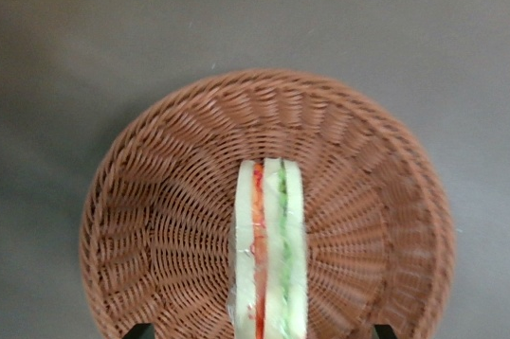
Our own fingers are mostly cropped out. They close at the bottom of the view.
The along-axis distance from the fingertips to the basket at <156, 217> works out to 16.6 cm.
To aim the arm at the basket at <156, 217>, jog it 10.7 cm left and 2.1 cm up.
